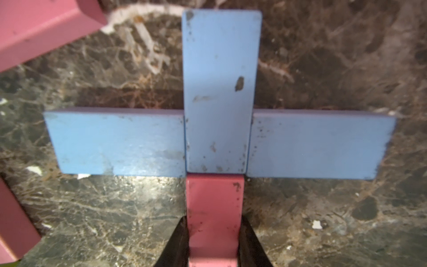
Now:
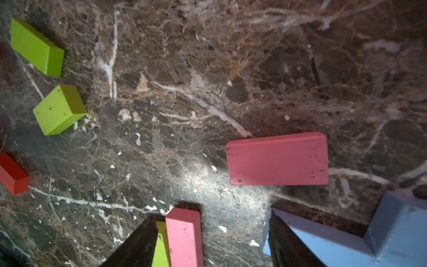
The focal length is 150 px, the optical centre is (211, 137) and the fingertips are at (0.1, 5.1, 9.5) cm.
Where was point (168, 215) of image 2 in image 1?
out of view
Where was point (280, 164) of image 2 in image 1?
out of view
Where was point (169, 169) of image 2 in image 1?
out of view
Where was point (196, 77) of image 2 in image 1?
out of view
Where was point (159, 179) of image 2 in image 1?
out of view
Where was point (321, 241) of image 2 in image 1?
[116, 119]
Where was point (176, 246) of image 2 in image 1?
out of view
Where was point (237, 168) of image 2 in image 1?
out of view
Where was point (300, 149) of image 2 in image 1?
out of view
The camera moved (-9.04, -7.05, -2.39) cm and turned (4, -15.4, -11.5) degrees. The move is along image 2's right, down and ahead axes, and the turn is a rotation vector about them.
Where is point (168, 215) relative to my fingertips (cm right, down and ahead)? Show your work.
Match in image 1: out of view, so can't triangulate
Depth by eye ≈ 13.8 cm
Right of the camera ≈ -4.0 cm
Down from the camera ≈ 6.7 cm
Offset = (right, down, depth) − fingertips = (-4.0, 6.7, 13.8) − (0.1, 5.1, 9.5) = (-4.1, 1.6, 4.3) cm
Between the fingers? no
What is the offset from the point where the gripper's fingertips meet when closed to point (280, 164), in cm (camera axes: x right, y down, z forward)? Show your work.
Match in image 1: out of view, so can't triangulate
Depth by eye ≈ 9.6 cm
Right of the camera = (x − centre x) × depth / focal length = (280 − 211) × 9.6 / 150 = 4.4 cm
Down from the camera = (y − centre y) × depth / focal length = (164 − 137) × 9.6 / 150 = 1.7 cm
Offset = (right, down, depth) − fingertips = (4.4, 1.7, 9.6) − (0.1, 5.1, 9.5) = (4.3, -3.4, 0.1) cm
Between the fingers? no
